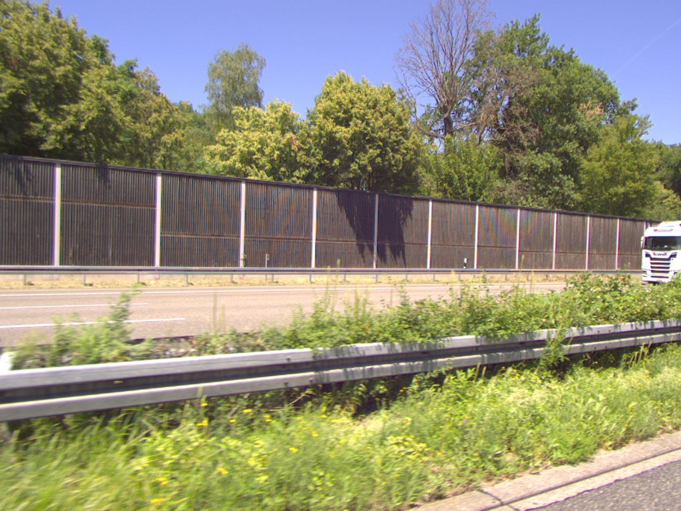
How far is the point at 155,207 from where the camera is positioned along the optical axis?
74.5 ft

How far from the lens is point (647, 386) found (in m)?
5.11

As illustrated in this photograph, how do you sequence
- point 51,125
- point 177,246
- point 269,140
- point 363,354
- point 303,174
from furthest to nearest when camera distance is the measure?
point 303,174 > point 269,140 > point 177,246 > point 51,125 > point 363,354

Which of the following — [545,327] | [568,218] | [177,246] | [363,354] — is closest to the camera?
[363,354]

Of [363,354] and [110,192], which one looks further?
[110,192]

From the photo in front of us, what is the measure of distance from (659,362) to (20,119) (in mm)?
24232

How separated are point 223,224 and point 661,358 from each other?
68.3ft

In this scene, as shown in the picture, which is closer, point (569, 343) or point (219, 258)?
point (569, 343)

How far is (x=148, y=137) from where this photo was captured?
144ft

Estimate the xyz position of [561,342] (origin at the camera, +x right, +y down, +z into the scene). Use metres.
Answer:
(2.44, 0.92, 5.51)

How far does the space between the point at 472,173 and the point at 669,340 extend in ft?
94.3

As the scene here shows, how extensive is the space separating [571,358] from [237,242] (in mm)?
20275

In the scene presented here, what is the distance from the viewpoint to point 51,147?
22.5 m

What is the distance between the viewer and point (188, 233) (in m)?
23.5

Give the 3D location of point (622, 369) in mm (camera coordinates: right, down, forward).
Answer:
(3441, 1327, 6091)

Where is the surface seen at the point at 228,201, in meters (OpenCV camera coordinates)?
(-5.48, -2.54, 24.36)

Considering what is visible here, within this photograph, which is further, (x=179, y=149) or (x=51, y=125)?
(x=179, y=149)

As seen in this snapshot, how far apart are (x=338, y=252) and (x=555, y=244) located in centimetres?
1872

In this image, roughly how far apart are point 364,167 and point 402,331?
2343cm

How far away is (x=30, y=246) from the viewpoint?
66.5ft

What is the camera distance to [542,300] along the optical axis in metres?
5.99

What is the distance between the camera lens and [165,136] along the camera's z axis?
4303 centimetres

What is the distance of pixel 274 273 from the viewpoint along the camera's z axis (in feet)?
84.7
